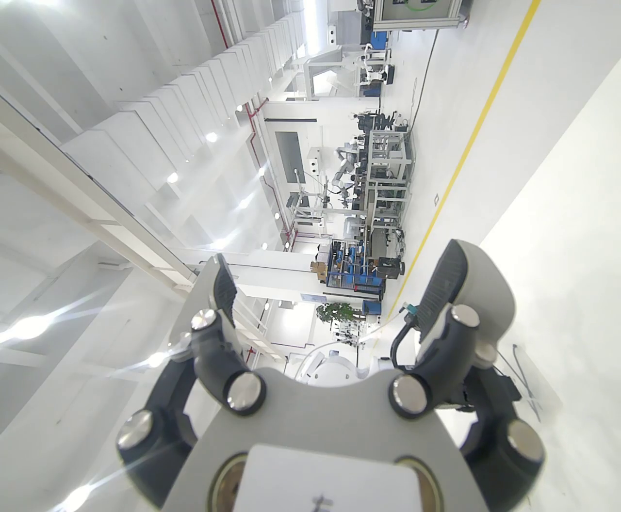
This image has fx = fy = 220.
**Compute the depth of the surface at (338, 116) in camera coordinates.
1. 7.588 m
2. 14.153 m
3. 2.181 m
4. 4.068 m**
1.

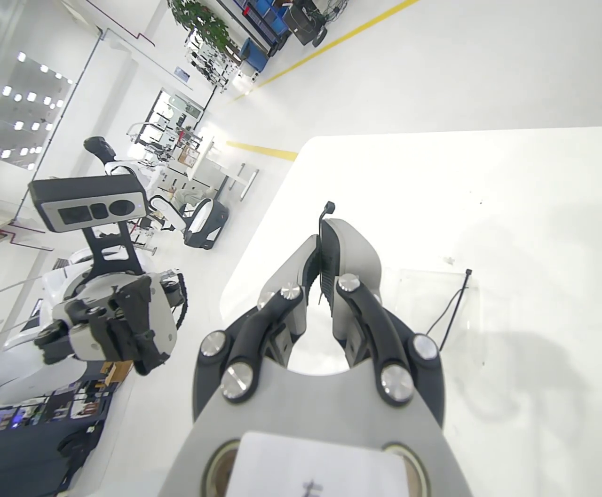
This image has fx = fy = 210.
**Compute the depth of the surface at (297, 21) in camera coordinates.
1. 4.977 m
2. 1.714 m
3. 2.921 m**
3.

